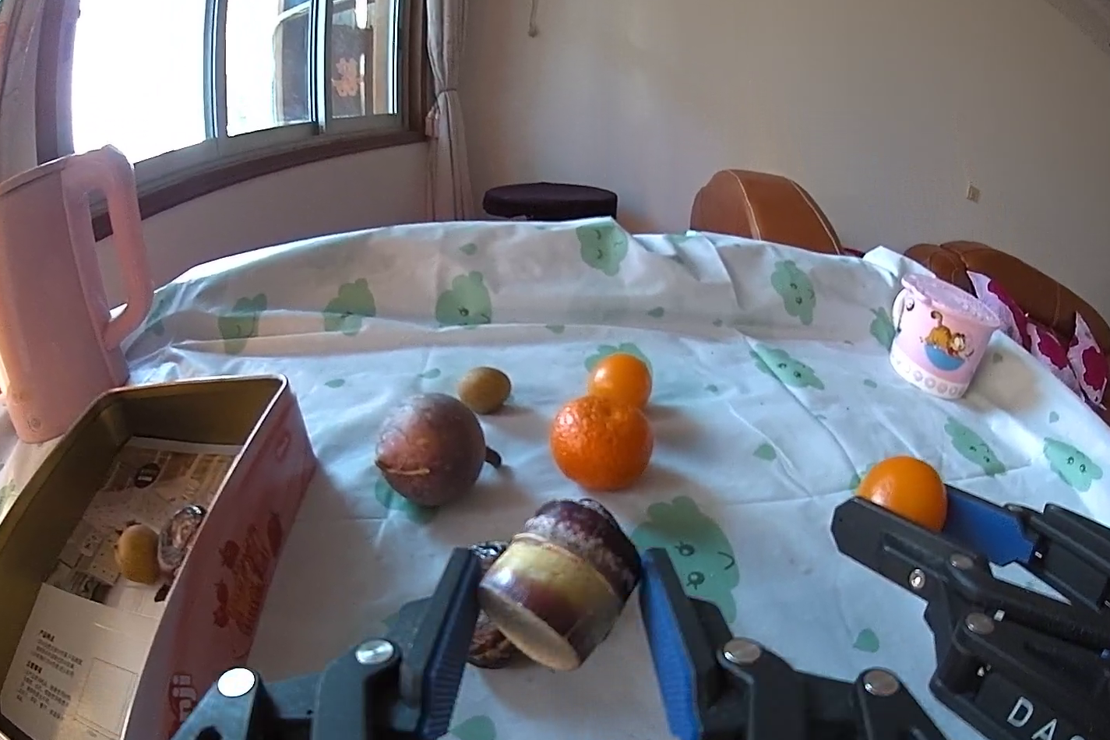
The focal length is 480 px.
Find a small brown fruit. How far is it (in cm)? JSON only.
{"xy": [484, 389], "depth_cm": 25.4}
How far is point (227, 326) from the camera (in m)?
0.312
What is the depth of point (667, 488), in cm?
22.0
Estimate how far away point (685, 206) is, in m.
2.178
